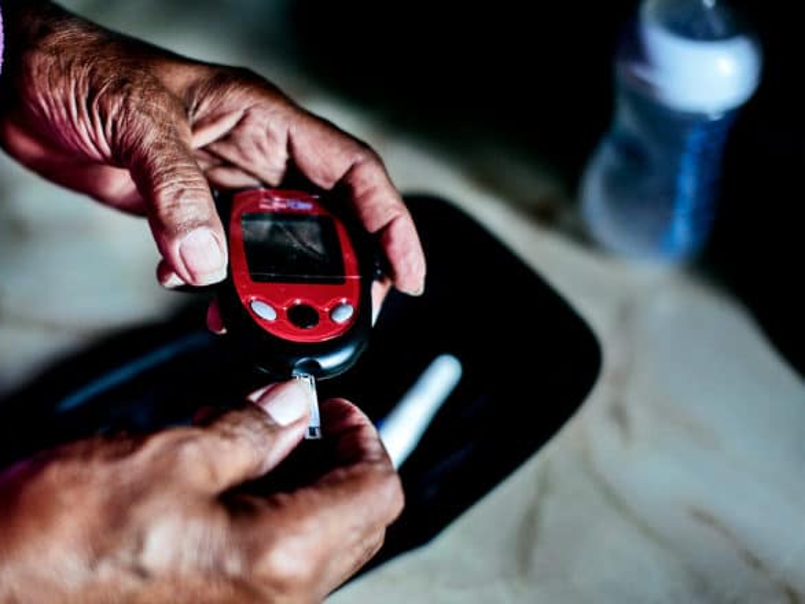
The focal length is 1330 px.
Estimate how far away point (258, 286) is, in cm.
52.2
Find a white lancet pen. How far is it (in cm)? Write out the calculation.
Position in the image: (419, 408)
Endpoints: (388, 452), (454, 357)
Apparent size = √((454 - 388)² + (452 - 357)²) = 116 px
Real size ≈ 4.8 cm
Depth = focal length × real size / apparent size = 1330 × 4.8 / 116 = 55.0 cm
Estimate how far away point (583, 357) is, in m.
0.571
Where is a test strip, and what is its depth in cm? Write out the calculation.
Position in the image: (312, 407)
Endpoints: (307, 374), (315, 439)
Apparent size = √((315 - 307)² + (439 - 374)²) = 65 px
Real size ≈ 2.3 cm
Depth = focal length × real size / apparent size = 1330 × 2.3 / 65 = 47.1 cm
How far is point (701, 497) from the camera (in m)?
0.603
